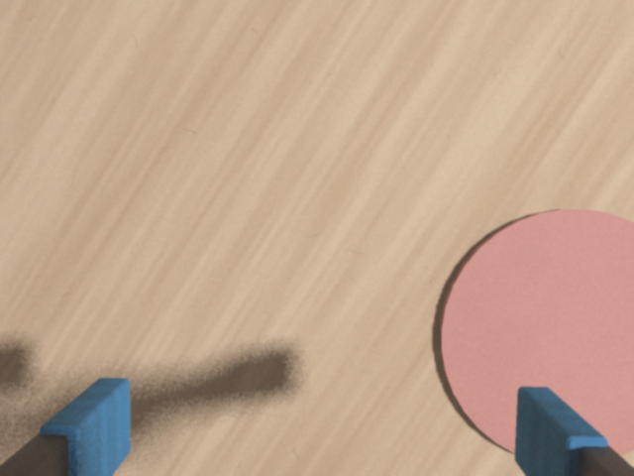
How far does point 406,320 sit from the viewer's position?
0.21 metres

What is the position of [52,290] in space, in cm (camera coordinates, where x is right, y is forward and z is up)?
(-9.8, 21.4, -1.9)

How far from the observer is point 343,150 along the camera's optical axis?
0.684 feet

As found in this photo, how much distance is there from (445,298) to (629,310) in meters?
0.06

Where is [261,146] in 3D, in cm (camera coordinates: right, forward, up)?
(-2.0, 20.9, 3.3)

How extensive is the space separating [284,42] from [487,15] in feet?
0.24

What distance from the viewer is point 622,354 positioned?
0.21 m

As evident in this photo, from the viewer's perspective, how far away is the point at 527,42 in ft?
0.67

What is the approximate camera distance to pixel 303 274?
21.1cm

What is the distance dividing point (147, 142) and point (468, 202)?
0.12 m

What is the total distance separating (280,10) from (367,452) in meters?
0.16

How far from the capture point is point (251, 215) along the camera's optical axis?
0.21 metres

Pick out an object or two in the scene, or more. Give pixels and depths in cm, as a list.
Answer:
- coaster [546,322]: 20.6 cm

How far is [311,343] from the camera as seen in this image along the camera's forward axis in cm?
21.3

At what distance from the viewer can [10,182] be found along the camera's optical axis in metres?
0.21
